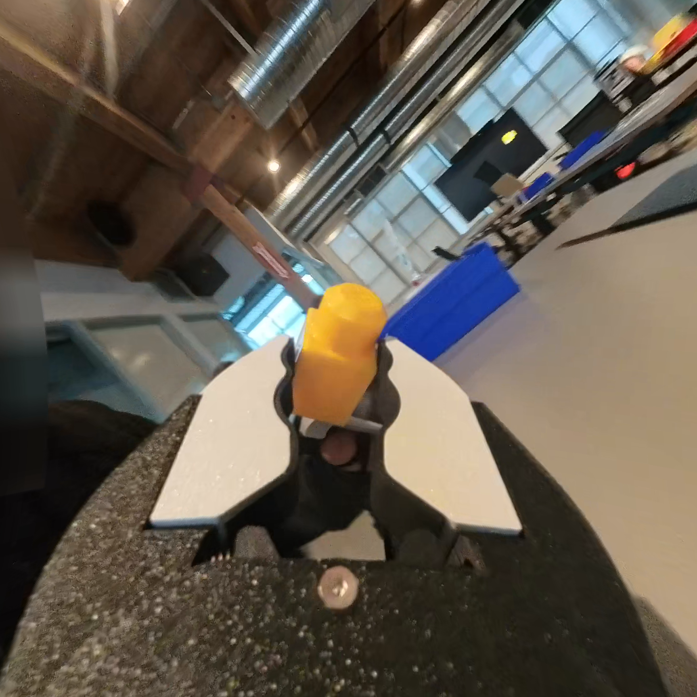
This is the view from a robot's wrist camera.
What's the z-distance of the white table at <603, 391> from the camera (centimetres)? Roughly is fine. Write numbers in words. twenty-two centimetres
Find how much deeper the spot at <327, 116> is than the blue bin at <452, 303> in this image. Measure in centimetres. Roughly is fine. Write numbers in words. three hundred eighty-two centimetres
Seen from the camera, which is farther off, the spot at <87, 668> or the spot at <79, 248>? the spot at <79, 248>
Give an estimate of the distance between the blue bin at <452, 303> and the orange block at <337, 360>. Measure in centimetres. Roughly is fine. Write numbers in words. forty-eight centimetres
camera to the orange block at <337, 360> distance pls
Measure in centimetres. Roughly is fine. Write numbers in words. thirteen centimetres
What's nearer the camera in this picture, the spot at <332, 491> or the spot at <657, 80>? the spot at <332, 491>
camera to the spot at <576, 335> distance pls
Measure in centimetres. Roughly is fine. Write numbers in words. thirty centimetres
